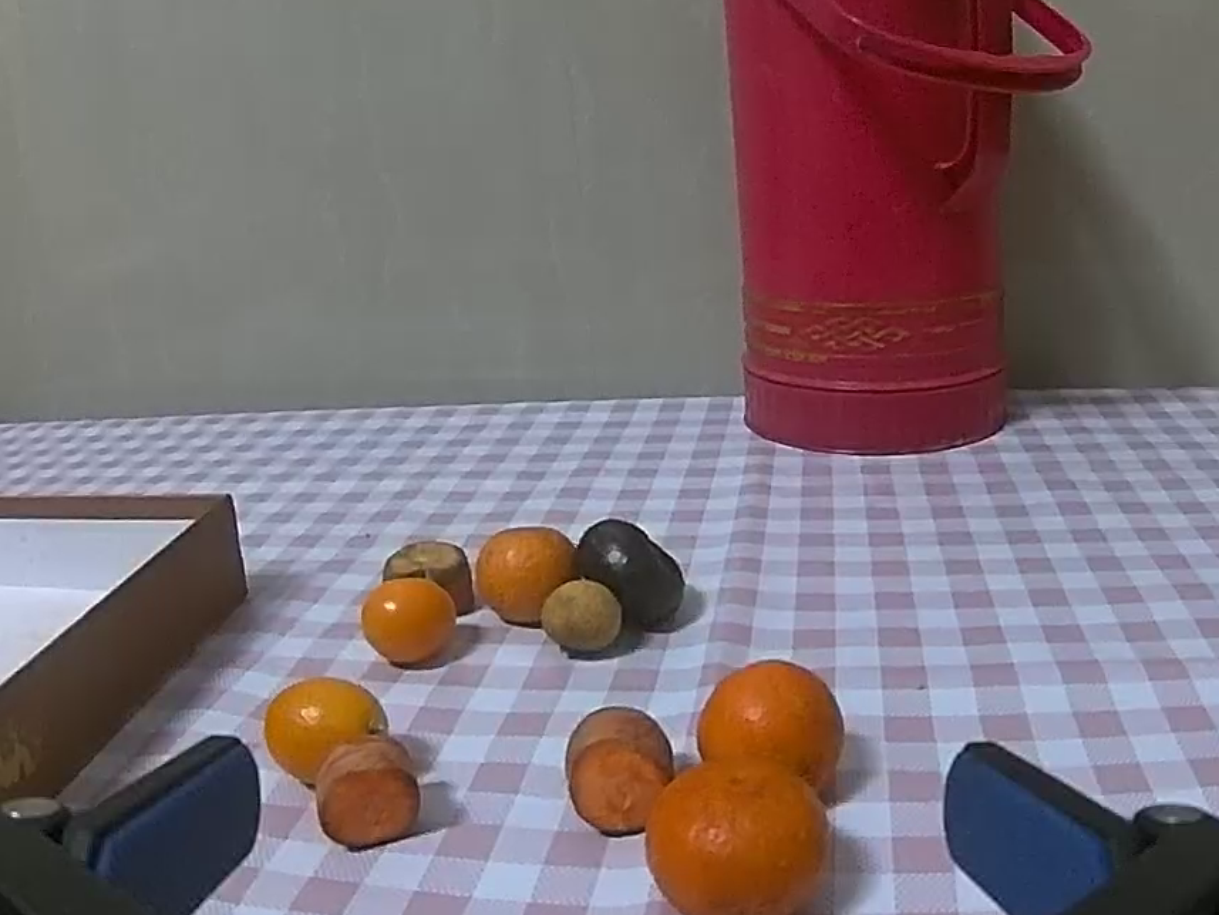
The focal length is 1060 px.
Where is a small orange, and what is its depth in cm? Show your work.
Position in the image: (738, 838)
Endpoints: (646, 848), (828, 848)
Span in the image = 828 - 646 = 182 px
Real span: about 4.0 cm
Depth = focal length * real span / span in the image = 1060 * 4.0 / 182 = 23.3 cm
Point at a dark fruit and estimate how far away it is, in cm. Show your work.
Position in the image: (619, 555)
Endpoints: (586, 530), (677, 614)
Span in the image = sqrt((677 - 586)^2 + (614 - 530)^2) = 124 px
Real span: about 4.3 cm
Depth = focal length * real span / span in the image = 1060 * 4.3 / 124 = 36.8 cm
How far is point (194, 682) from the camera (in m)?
0.359
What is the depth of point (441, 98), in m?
0.666
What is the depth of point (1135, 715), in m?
0.287
